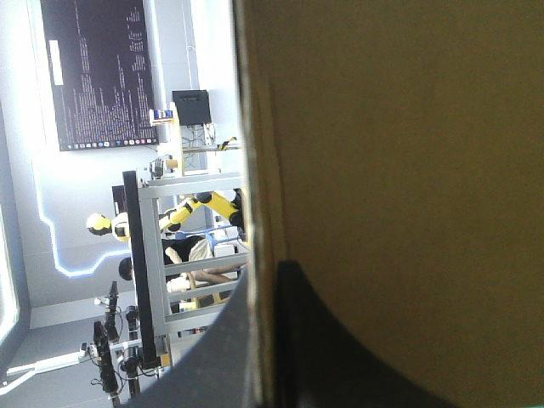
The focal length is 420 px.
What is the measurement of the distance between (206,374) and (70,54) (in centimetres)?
517.2

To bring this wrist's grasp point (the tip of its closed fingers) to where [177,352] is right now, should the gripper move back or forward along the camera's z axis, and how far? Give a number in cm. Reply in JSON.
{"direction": "forward", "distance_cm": 150.6}

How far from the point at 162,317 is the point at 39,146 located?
369.7cm

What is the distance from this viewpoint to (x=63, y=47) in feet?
14.925

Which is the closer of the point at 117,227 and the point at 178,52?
the point at 117,227

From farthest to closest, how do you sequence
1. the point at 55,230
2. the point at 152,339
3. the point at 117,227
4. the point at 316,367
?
the point at 55,230 > the point at 117,227 > the point at 152,339 > the point at 316,367

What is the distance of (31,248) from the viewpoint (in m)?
4.494

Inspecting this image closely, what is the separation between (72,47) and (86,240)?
6.899 ft

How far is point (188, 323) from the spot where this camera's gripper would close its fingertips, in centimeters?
160.7

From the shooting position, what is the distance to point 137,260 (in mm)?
1504

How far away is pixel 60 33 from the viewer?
453.9 centimetres

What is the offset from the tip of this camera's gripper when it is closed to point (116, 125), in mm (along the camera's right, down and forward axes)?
(-1686, -674, 4571)

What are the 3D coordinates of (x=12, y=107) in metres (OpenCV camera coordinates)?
(-2.672, -0.790, 4.432)

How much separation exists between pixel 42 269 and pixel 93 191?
3.180ft

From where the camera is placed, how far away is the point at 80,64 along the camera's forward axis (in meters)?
4.593

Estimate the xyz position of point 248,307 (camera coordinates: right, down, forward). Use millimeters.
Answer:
(-4, 27, 91)

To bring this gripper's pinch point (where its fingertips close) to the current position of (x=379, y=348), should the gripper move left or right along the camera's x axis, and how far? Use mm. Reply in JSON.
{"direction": "right", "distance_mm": 42}

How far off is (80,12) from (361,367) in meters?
5.293

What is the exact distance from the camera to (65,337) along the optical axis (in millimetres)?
4257

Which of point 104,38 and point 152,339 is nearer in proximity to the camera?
point 152,339

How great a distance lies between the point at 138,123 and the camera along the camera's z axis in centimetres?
474.3

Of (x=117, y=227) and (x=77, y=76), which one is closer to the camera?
(x=117, y=227)

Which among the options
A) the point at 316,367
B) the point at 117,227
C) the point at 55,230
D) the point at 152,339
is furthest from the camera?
the point at 55,230

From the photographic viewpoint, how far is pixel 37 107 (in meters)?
4.485

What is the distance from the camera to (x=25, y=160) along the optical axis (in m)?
4.468

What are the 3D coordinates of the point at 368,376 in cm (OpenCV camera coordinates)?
(1.5, 3.0, 6.5)

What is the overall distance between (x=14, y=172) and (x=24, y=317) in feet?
4.912
